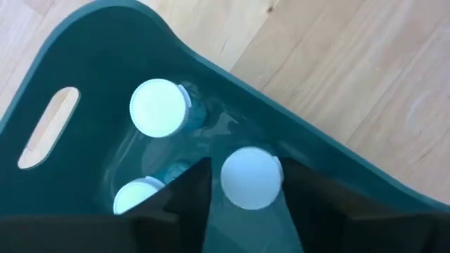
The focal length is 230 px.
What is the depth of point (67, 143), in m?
0.124
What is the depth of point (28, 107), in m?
0.095
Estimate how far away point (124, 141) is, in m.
0.163
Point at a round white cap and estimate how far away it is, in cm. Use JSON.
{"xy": [252, 169], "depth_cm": 9.4}
